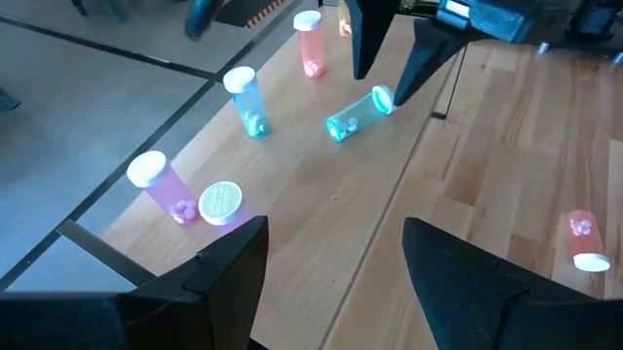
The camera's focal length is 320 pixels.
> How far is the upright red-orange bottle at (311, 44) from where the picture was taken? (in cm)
It's roughly 31.1 centimeters from the lens.
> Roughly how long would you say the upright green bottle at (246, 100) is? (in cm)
Approximately 6.5 centimeters.
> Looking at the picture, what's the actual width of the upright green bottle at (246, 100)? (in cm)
Best guess: 2.3 centimeters.
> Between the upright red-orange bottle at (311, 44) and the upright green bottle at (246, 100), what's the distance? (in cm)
I get 9.9 centimeters.
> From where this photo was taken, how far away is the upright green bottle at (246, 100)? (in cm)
26.3 centimeters or so.
